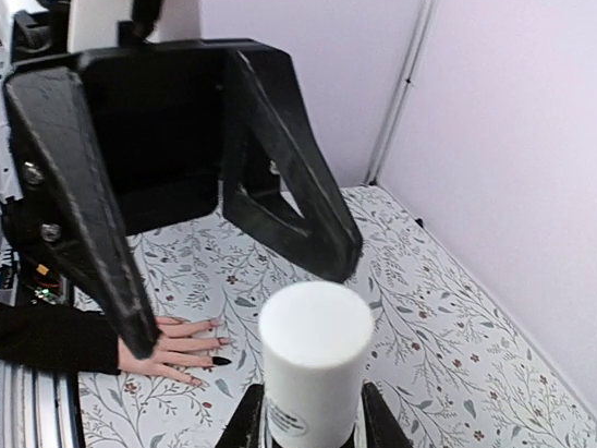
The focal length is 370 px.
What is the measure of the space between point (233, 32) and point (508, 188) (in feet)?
1.941

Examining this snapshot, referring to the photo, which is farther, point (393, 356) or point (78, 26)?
point (393, 356)

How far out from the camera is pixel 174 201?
130 millimetres

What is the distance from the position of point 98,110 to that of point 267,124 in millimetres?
53

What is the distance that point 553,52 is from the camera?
0.491 metres

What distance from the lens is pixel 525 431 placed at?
16.60 inches

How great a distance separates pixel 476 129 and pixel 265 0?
0.483 metres

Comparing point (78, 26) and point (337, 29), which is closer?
point (78, 26)

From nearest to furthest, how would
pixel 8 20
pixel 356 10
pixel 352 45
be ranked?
pixel 8 20 < pixel 356 10 < pixel 352 45

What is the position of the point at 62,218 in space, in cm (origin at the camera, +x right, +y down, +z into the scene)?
(-7.1, -0.1, 9.7)

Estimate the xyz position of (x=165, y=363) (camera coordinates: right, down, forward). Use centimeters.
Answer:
(-16.5, 17.3, 41.9)

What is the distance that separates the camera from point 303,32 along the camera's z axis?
0.669 m

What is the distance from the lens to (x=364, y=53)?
75.3 cm

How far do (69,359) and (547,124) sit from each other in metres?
0.805

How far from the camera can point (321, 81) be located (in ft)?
2.481

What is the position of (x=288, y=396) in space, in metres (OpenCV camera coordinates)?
(-0.002, 0.024, 0.048)

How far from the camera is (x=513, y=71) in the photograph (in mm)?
575

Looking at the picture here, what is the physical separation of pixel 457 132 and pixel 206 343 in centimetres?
63.2

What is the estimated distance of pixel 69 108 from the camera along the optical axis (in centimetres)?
7.6

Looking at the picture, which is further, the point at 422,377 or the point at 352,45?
the point at 352,45

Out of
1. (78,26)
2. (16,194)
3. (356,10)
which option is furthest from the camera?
(356,10)

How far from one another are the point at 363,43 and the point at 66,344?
0.774 metres

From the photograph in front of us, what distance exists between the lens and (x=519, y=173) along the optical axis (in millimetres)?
598
